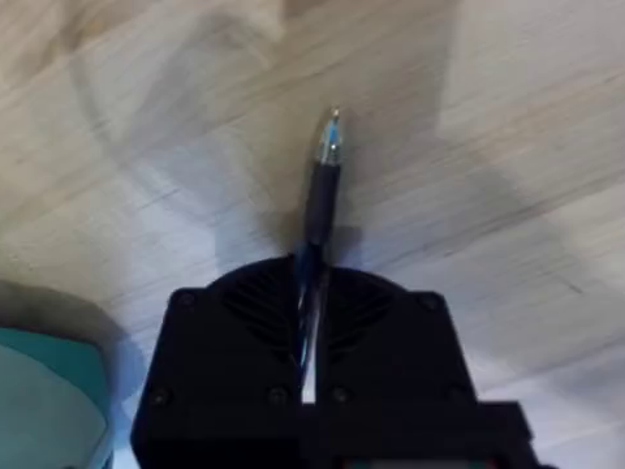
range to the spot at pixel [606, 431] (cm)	26
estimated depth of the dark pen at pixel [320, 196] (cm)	18
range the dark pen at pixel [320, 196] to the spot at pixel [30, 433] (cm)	15
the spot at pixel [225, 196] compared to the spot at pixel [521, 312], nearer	spot at pixel [225, 196]
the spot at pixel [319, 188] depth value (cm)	18
